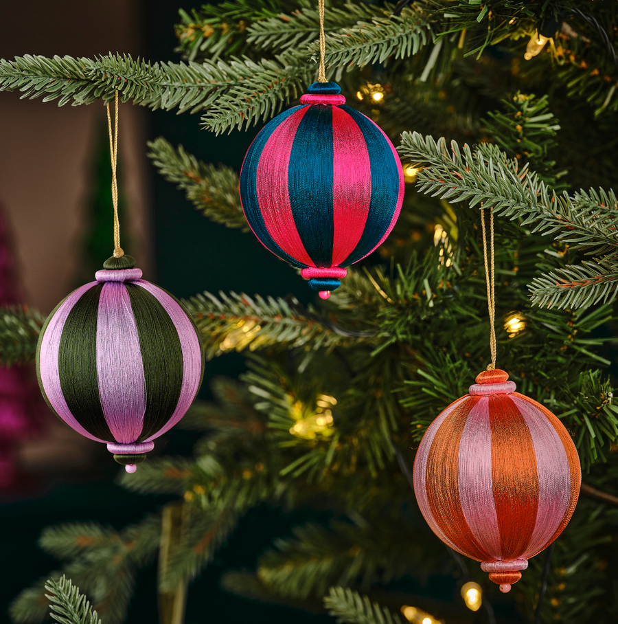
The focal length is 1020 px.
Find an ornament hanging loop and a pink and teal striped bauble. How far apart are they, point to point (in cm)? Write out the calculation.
Ornament hanging loop: at (114, 180), depth ≈ 50.0 cm
Pink and teal striped bauble: at (321, 185), depth ≈ 47.5 cm
Offset across the image ≈ 10.1 cm
Depth offset = 50.0 − 47.5 = 2.5 cm
Distance = √(offset across the image² + depth offset²) = √(10.1² + 2.5²) = 10.4 cm
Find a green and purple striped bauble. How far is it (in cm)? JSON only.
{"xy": [121, 361], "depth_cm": 49.0}
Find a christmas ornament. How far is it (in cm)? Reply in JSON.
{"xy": [496, 471], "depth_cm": 46.1}
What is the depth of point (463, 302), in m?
0.567
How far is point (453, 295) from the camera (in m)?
0.564
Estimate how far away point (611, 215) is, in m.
0.483
